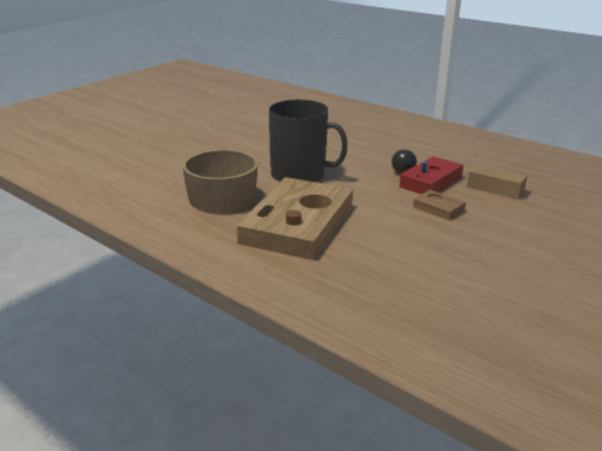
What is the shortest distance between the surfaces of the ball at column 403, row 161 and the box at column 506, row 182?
8.8 cm

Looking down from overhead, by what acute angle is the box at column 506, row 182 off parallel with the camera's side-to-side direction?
32 deg

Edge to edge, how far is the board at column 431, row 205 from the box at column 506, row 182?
7.8 cm

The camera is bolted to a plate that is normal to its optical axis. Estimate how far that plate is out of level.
62 deg

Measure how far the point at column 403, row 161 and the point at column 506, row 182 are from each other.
16.4 cm

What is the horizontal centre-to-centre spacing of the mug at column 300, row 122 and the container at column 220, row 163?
15.8 cm

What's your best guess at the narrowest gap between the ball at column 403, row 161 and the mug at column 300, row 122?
8.9 cm

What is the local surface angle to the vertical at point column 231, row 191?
5 deg

